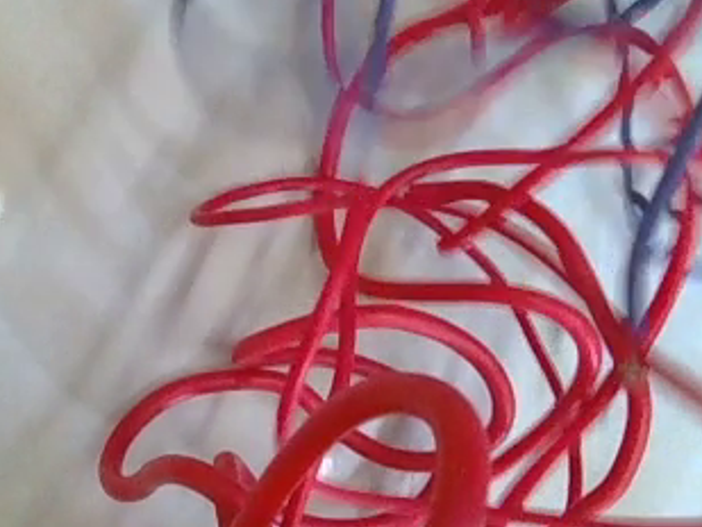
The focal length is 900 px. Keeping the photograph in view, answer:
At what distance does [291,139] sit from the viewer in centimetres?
13.4

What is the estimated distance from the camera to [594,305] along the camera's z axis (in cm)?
15.4

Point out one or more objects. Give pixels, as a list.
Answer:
- thin red limp wire [400,396]

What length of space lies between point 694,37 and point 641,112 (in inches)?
0.90

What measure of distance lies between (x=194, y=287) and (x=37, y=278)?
22 millimetres

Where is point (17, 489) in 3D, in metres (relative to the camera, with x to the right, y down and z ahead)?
(-0.042, 0.028, 0.107)

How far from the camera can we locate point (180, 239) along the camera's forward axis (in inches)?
4.84

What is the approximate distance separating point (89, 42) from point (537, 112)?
3.09 inches

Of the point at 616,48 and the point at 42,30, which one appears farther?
the point at 616,48

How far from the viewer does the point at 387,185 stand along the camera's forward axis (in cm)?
14.0

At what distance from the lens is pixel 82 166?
0.384ft

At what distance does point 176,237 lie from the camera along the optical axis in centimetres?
12.3

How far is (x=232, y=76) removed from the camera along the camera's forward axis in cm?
13.0

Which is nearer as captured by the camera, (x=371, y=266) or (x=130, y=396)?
(x=130, y=396)

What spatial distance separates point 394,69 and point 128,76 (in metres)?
0.04

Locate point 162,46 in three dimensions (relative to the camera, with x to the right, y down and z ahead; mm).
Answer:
(-27, -31, 125)

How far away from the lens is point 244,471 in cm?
12.1

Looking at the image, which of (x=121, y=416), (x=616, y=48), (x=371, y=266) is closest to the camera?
(x=121, y=416)
